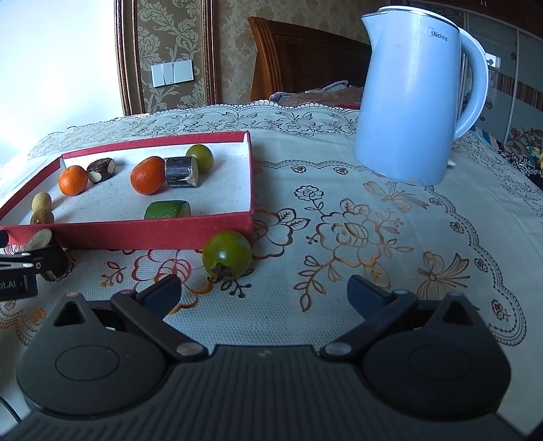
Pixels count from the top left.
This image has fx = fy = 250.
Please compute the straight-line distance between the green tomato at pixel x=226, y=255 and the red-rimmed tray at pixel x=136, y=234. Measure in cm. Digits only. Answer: 7.8
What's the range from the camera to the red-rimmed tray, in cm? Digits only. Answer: 17.6
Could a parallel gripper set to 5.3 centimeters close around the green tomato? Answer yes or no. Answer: yes
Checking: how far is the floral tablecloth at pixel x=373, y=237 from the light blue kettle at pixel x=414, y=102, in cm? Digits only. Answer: 18.1
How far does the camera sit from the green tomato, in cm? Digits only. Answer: 15.6
